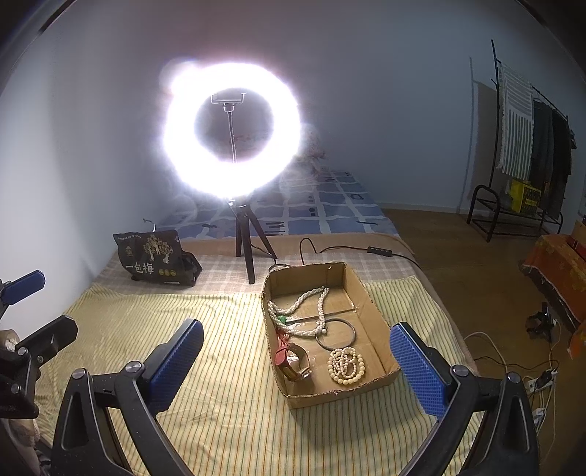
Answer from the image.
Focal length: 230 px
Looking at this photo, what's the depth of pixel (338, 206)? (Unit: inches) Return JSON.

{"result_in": 37.7}

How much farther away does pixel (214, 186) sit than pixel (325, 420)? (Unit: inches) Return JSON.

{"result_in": 7.7}

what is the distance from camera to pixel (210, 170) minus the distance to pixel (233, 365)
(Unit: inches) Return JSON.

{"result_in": 3.9}

